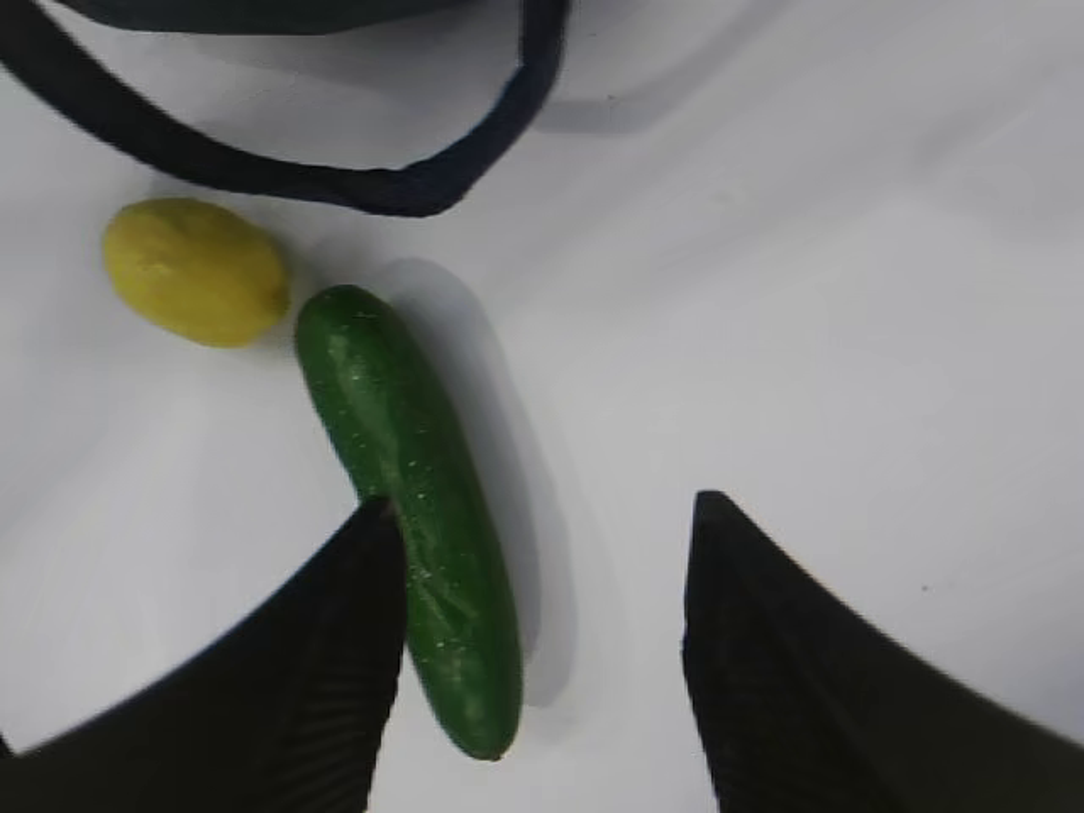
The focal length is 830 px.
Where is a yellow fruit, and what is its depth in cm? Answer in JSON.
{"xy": [195, 273], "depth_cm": 30.2}
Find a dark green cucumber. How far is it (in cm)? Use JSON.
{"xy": [392, 425], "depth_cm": 28.8}
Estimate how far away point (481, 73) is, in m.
0.33
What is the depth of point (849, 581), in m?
0.30
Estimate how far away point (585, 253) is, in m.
0.32
